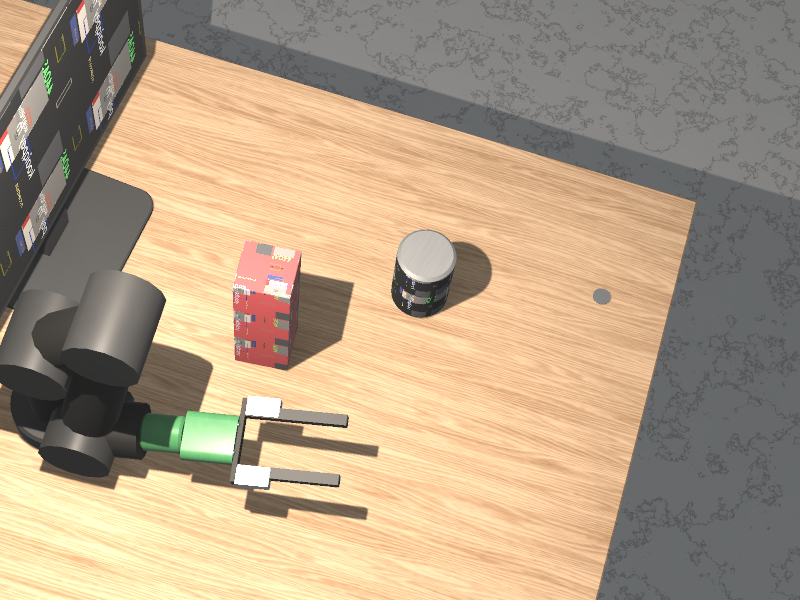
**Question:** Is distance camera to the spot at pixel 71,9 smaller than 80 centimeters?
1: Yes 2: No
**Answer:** 2: No

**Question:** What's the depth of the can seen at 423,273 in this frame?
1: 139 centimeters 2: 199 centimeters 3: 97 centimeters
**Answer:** 2: 199 centimeters

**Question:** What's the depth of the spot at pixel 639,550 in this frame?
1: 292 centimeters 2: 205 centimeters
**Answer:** 1: 292 centimeters

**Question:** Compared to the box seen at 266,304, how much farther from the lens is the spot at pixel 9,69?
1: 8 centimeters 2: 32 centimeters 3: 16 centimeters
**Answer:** 2: 32 centimeters

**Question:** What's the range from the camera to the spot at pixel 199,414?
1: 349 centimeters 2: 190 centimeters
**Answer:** 2: 190 centimeters

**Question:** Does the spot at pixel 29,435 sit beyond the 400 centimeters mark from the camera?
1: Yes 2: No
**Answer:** 2: No

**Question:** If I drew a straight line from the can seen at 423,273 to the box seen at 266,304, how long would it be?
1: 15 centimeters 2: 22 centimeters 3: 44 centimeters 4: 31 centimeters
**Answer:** 2: 22 centimeters

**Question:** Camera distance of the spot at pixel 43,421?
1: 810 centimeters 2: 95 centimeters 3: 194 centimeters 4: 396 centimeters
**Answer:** 3: 194 centimeters

